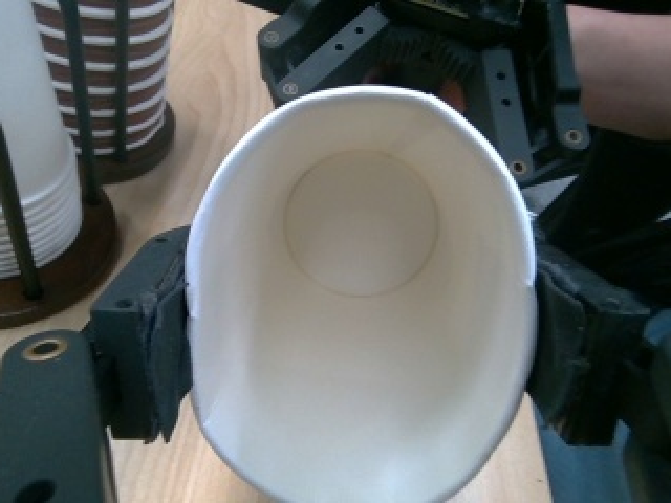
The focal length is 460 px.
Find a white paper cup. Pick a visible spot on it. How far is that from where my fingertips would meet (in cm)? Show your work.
Where the fingertips would meet: pixel (334, 281), depth ~ 11.4 cm
White paper cup: pixel (361, 300), depth ~ 13.2 cm
Ahead = object depth - fingertip depth = 13.2 - 11.4 = 1.8 cm
Right of the fingertips ~ 1.0 cm
Down from the fingertips ~ 0.7 cm
Distance = sqrt(ahead**2 + right**2 + down**2) = sqrt(1.8**2 + 1.0**2 + 0.7**2) = 2.2 cm
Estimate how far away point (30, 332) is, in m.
0.21
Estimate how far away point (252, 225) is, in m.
0.10
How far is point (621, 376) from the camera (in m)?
0.07
